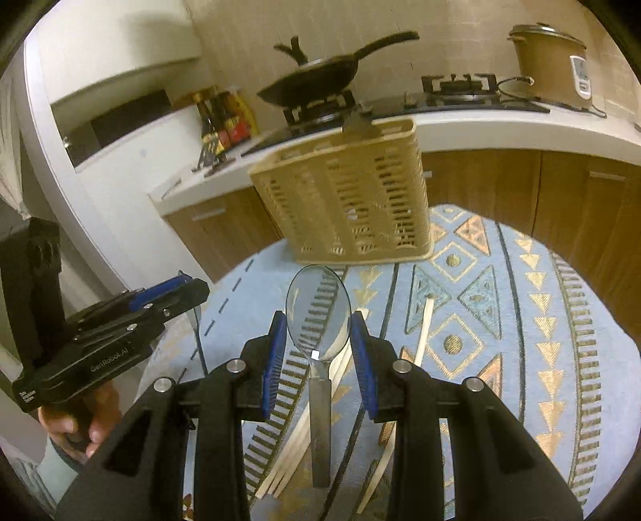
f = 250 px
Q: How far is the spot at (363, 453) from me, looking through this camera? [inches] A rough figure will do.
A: 6 in
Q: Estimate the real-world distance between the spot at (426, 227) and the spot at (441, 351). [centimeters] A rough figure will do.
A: 13 cm
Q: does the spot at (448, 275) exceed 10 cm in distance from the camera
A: Yep
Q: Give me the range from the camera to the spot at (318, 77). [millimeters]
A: 488 mm
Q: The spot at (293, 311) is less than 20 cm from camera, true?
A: Yep
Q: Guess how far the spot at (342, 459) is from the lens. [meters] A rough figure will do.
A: 0.15 m
